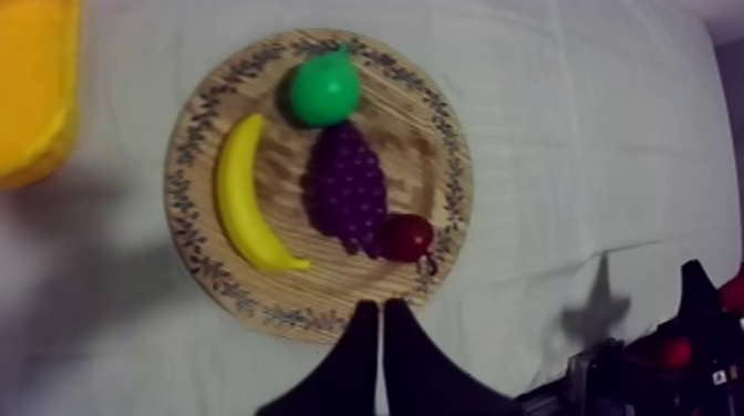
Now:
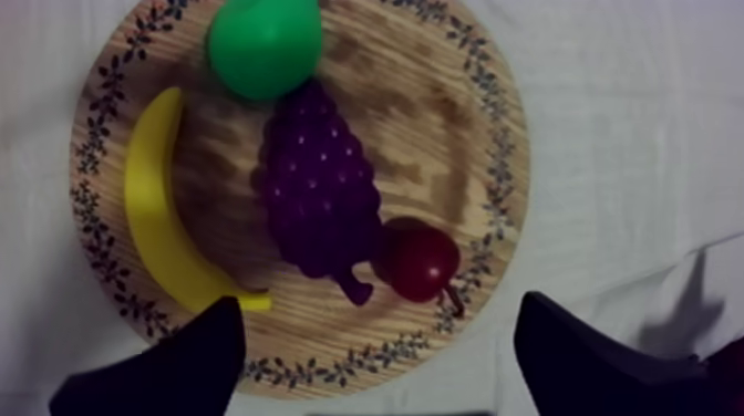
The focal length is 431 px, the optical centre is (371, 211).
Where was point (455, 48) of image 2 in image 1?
[427, 107]
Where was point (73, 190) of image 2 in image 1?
[168, 175]
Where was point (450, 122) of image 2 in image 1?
[423, 154]
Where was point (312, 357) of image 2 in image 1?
[333, 309]
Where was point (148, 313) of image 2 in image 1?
[216, 272]
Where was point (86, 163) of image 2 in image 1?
[183, 157]
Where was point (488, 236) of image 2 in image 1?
[448, 227]
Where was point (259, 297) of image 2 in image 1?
[301, 261]
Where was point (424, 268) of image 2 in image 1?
[412, 237]
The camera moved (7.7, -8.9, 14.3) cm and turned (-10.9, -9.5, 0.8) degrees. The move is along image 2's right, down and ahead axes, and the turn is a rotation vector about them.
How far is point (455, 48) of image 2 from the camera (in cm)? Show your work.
Match in image 1: (427, 107)
Lens distortion: too large to triangulate
Depth by eye ≈ 27.9 cm
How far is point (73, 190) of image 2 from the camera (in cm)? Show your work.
Match in image 1: (168, 175)
Lens distortion: too large to triangulate
Depth by eye ≈ 24.1 cm
